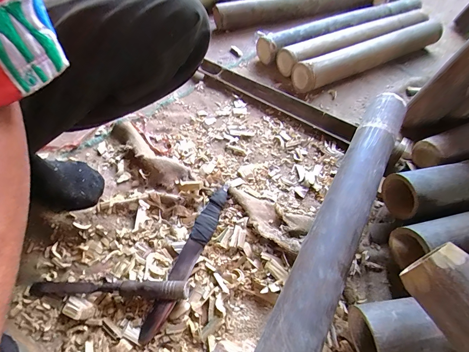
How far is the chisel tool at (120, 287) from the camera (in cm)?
42.0
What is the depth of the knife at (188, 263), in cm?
45.9
